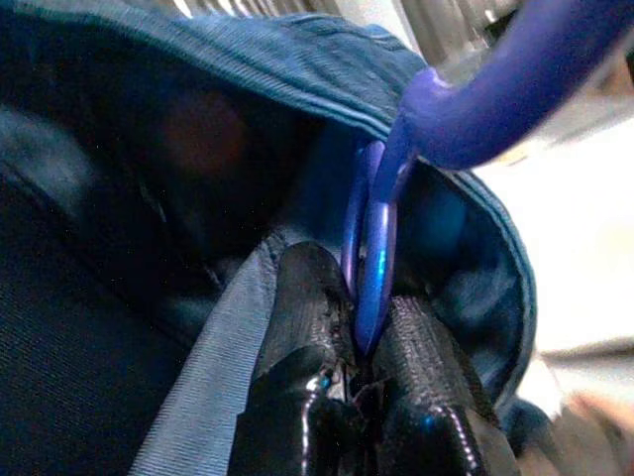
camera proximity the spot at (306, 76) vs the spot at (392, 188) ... the spot at (392, 188)
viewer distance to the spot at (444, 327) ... 7 cm
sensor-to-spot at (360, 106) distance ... 9 cm
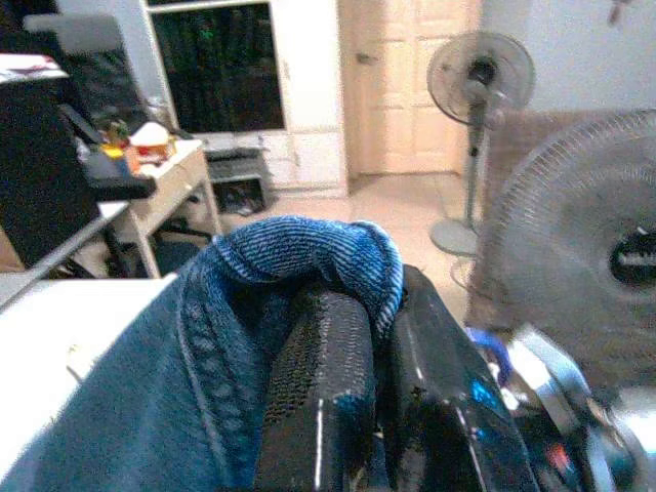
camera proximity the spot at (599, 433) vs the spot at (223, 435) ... the spot at (223, 435)
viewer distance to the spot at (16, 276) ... 86 cm
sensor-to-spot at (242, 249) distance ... 9 cm
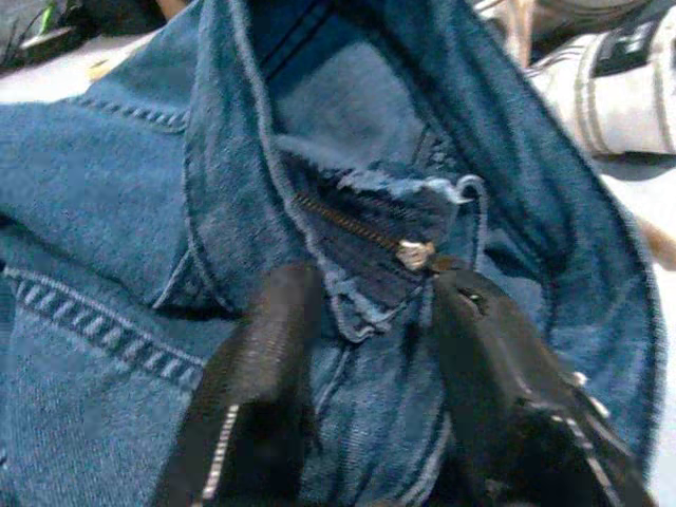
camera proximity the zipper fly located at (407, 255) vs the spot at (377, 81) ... the zipper fly located at (407, 255)
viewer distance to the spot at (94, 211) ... 12 cm
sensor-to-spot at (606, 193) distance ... 12 cm
